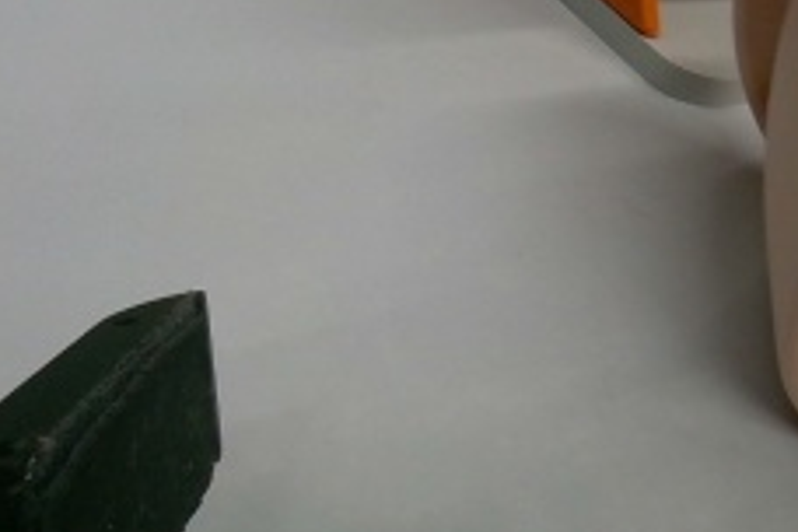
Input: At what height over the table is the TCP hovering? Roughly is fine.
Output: 2 in
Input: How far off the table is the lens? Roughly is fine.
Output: 6 in
